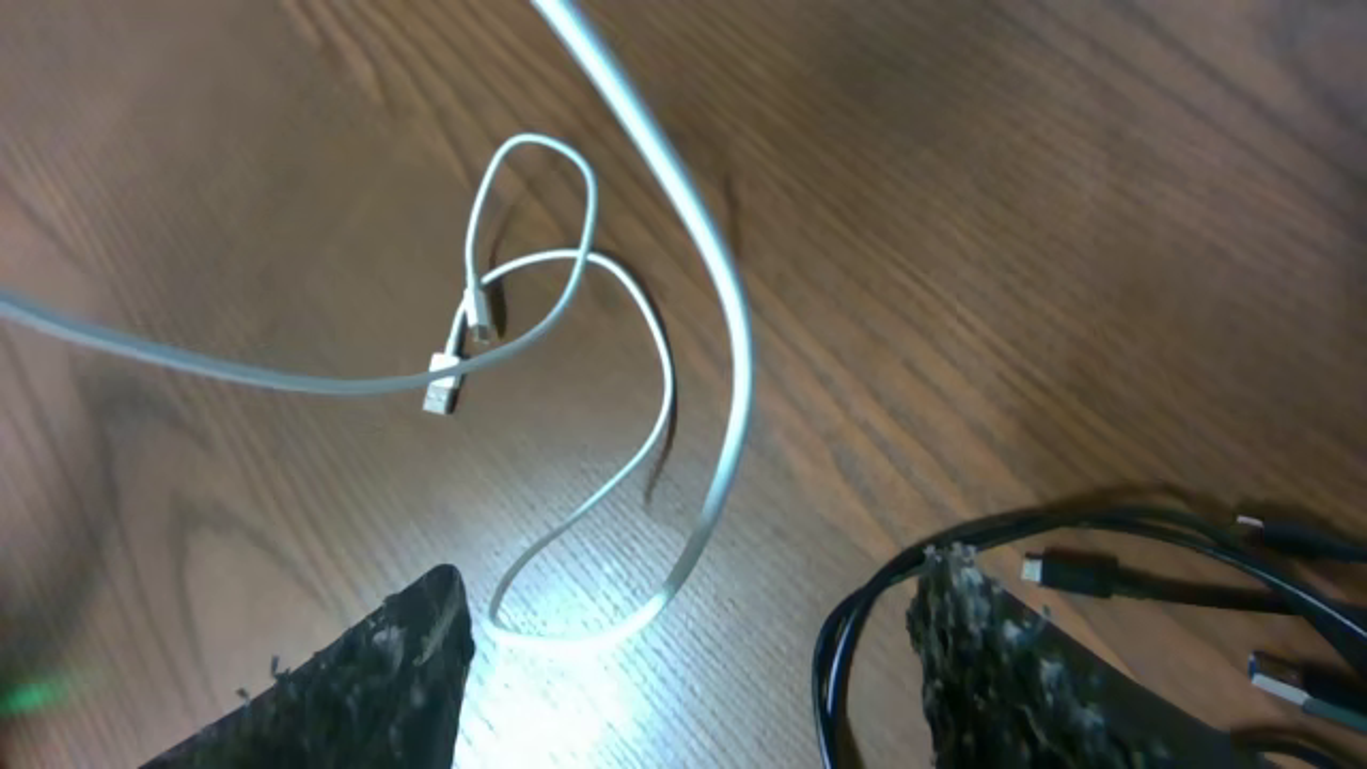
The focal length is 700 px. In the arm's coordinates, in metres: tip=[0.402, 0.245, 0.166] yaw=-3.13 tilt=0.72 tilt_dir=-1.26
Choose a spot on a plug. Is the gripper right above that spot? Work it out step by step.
Plug: pixel (438, 404)
Where the gripper would land: (794, 588)
Gap right in the picture ≈ -0.154 m
Gap up in the picture ≈ 0.076 m
Picture right, in the arm's axes = (cos(yaw), sin(yaw)) = (cos(-3.13), sin(-3.13)) = (-1.000, -0.012)
Picture up, in the arm's axes = (-sin(yaw), cos(yaw)) = (0.012, -1.000)
Move = gap right × picture right + gap up × picture up = -0.154 × (-1.000, -0.012) + 0.076 × (0.012, -1.000) = (0.155, -0.074) m
Target = tip + move = (0.402, 0.245) + (0.155, -0.074) = (0.557, 0.171) m
Length of the move = √(0.155² + (-0.074)²) = 0.172 m
Lined up (within 0.02 m)? 0.172 ≥ 0.02, so no
